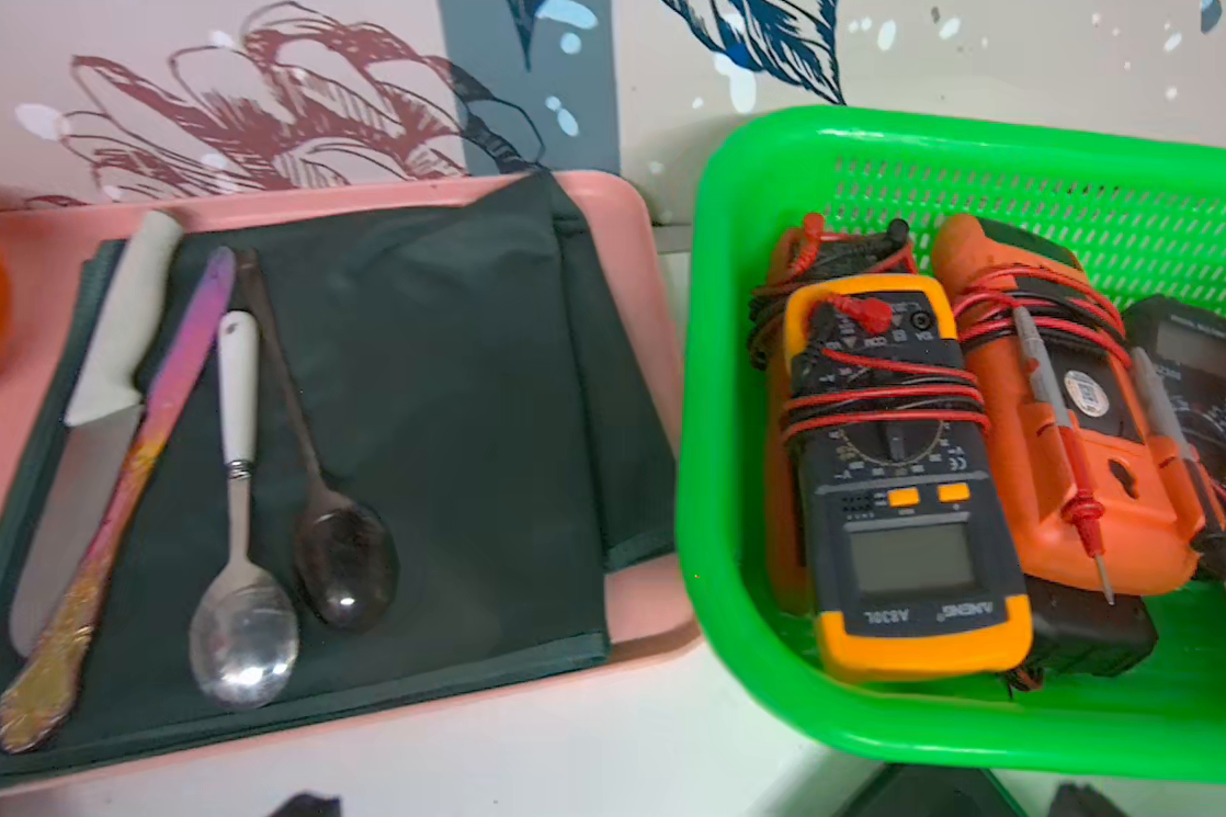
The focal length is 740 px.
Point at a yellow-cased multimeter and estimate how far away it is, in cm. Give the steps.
Pixel: (917, 575)
Edges: (798, 496), (987, 463)
Size in the image = √((987 - 798)² + (496 - 463)²) = 192 px
Actual size ≈ 6.6 cm
Depth = focal length × actual size / size in the image = 740 × 6.6 / 192 = 25.4 cm
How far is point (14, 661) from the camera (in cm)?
27.8
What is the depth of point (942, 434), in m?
0.260
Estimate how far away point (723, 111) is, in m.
0.428
